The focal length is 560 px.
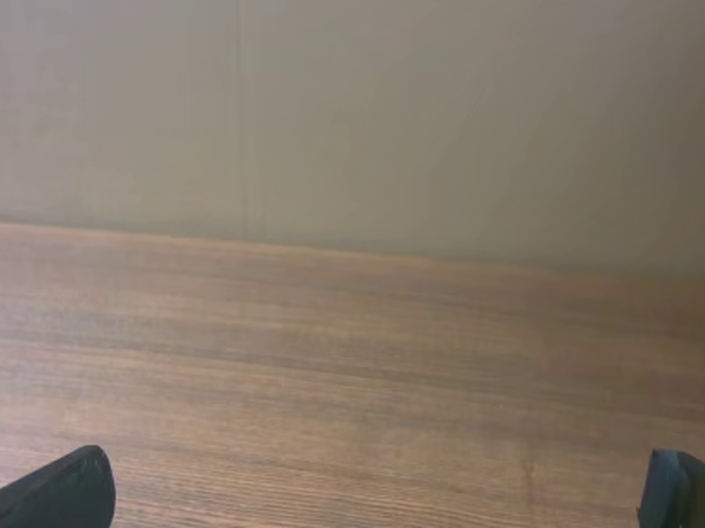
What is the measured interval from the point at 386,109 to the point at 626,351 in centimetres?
33.2

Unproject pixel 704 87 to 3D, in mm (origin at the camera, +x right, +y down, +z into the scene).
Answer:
(345, -174, 527)

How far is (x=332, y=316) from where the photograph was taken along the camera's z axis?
0.510 metres

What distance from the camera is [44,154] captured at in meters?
0.667

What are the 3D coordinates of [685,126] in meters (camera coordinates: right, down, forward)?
(0.336, -0.139, 0.545)

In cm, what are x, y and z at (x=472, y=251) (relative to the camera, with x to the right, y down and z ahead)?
(13.8, -1.5, 63.4)

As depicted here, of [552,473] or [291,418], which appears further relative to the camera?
[291,418]

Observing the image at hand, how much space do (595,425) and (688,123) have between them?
34.7cm

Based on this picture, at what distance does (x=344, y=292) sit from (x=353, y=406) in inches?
6.77

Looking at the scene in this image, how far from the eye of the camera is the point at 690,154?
55.4 centimetres

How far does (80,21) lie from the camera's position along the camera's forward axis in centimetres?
59.8

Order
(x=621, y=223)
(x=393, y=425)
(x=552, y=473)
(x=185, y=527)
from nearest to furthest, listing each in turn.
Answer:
(x=185, y=527) < (x=552, y=473) < (x=393, y=425) < (x=621, y=223)

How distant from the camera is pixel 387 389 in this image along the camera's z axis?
16.36 inches

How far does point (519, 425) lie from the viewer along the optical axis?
0.378 metres

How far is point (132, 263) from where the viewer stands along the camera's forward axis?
60.5cm

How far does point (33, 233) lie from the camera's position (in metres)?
0.669

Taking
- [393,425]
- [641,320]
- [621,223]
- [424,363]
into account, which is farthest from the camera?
[621,223]

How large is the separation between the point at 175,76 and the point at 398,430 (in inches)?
17.49

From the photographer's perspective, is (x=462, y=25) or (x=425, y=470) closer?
(x=425, y=470)

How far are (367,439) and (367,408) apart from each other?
0.031 m

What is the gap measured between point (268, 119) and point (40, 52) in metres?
0.253

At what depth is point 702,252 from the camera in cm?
59.3

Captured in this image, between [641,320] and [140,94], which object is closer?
[641,320]
